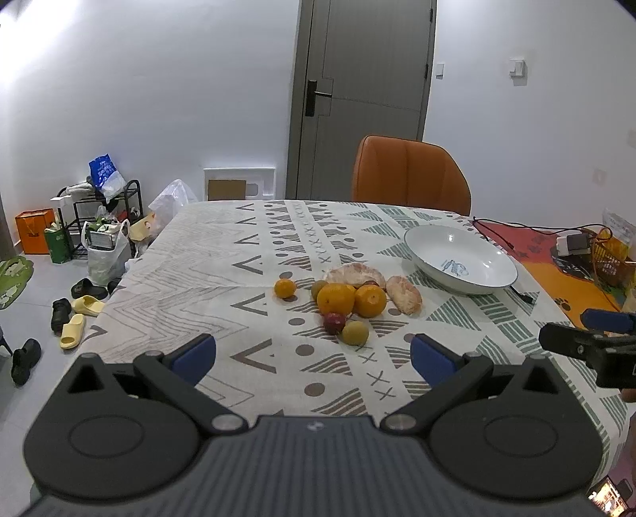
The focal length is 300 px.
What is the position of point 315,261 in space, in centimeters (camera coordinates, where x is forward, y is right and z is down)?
(43.6, 0.1, -0.6)

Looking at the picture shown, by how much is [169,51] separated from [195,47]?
0.17m

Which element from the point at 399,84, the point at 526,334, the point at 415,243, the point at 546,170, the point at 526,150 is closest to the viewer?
the point at 526,334

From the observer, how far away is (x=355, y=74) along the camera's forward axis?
153.6 centimetres

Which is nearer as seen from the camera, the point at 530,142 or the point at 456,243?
the point at 456,243

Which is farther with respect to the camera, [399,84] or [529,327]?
[399,84]

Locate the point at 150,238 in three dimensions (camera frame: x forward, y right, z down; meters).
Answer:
(1.597, -1.003, -0.167)

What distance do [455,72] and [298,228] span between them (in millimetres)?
1544

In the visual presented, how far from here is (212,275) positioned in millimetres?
385

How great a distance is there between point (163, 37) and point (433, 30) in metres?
1.72

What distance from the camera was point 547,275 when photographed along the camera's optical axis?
1.657 feet

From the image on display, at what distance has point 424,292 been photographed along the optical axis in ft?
1.30

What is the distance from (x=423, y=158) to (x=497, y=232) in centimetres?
41.6

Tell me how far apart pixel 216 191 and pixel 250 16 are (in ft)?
3.76

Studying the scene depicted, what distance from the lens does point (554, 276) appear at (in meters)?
0.50

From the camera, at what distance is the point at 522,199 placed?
100.5cm

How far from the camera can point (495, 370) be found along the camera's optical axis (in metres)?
0.08

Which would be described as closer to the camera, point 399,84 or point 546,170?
point 546,170

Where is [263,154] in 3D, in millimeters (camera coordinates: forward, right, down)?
(1728, -320, -690)

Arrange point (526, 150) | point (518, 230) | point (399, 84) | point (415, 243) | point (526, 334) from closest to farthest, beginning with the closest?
point (526, 334)
point (415, 243)
point (518, 230)
point (526, 150)
point (399, 84)

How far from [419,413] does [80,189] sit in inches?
83.68

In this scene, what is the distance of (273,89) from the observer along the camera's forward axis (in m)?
1.53

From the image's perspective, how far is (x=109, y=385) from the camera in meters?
0.06
